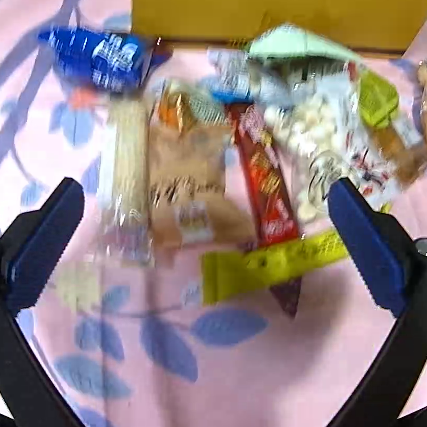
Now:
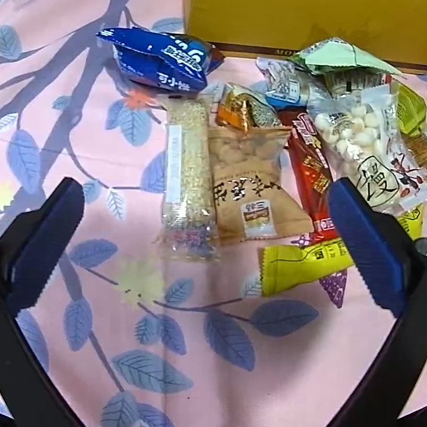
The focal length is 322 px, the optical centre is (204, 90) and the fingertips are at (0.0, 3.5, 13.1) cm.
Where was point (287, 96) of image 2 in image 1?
[235, 89]
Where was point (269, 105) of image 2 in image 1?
[214, 100]
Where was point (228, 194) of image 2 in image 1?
[162, 196]
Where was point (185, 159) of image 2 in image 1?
[118, 160]
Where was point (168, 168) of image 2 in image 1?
[101, 170]
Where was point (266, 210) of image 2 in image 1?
[203, 213]
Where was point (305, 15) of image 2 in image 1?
[257, 3]
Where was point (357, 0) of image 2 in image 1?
out of view
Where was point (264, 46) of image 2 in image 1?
[216, 37]
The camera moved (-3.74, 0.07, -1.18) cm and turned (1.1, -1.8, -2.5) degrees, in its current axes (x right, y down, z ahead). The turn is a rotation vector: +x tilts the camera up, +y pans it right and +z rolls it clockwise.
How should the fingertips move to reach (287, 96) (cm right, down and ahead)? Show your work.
In image 1: (235, 89)
Lens distortion: small
Without the rotation = (235, 89) rotated by (-1.1, 1.8, 2.5) degrees = (245, 97)
Parallax in x = 245 − 287 = -42 px
Pixels from centre = 245 − 204 = 41 px
Depth = (focal length × move right − pixels from centre × move ahead) / parallax = (322 × (-3.74) − 41 × (-1.18)) / (-42) = (-1204.28 − (-48.38)) / (-42) = -1155.9 / (-42) = 27.5 cm
Right of the camera ≈ 7.3 cm
Down from the camera ≈ 0.5 cm
Offset = (right, down, depth) − fingertips = (7.3, 0.5, 27.5) − (0.0, 3.5, 13.1) = (7.3, -3.0, 14.4) cm
Between the fingers? no
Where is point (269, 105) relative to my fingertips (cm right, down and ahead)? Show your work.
In image 1: (214, 100)
Lens distortion: small
Without the rotation = (214, 100) rotated by (-1.1, 1.8, 2.5) degrees = (224, 107)
Parallax in x = 224 − 269 = -45 px
Pixels from centre = 224 − 204 = 20 px
Depth = (focal length × move right − pixels from centre × move ahead) / parallax = (322 × (-3.74) − 20 × (-1.18)) / (-45) = (-1204.28 − (-23.6)) / (-45) = -1180.68 / (-45) = 26.2 cm
Right of the camera = (x − centre x) × depth / focal length = (269 − 204) × 26.2 / 322 = 5.3 cm
Down from the camera = (y − centre y) × depth / focal length = (105 − 90) × 26.2 / 322 = 1.2 cm
Offset = (right, down, depth) − fingertips = (5.3, 1.2, 26.2) − (0.0, 3.5, 13.1) = (5.3, -2.3, 13.1) cm
Between the fingers? no
